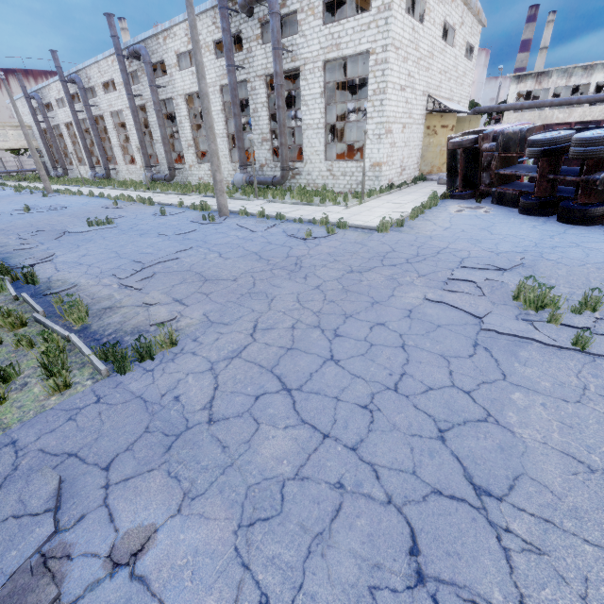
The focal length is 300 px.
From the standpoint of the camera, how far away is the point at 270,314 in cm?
562

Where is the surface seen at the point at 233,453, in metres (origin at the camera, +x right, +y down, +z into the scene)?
(-0.70, 1.55, 3.09)

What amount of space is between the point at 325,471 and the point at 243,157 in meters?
22.9

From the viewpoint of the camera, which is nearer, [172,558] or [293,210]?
[172,558]

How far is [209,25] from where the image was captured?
2048 centimetres

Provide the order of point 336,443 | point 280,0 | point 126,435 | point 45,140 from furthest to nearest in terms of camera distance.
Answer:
point 45,140, point 280,0, point 126,435, point 336,443

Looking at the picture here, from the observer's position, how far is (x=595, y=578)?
209cm

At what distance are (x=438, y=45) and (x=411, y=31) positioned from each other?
4911mm

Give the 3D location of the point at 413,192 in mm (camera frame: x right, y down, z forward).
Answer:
(6637, -6525, 17922)

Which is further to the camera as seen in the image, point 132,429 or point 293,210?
point 293,210

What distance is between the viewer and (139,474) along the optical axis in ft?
9.65

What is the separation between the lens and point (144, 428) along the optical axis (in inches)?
135

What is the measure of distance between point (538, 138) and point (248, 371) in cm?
1243

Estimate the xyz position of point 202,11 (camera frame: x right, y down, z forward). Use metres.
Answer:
(-6.65, -19.37, 20.16)

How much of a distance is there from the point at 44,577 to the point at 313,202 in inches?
630

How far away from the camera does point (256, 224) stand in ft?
40.6

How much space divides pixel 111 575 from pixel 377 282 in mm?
5926

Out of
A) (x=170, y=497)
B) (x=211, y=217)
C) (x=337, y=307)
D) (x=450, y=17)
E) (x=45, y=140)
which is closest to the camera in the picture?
(x=170, y=497)

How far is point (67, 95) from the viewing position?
110 feet

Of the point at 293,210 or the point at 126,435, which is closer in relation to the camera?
the point at 126,435

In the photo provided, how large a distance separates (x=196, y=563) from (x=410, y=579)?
5.14ft

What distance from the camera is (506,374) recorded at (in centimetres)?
392

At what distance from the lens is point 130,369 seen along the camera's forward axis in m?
4.32
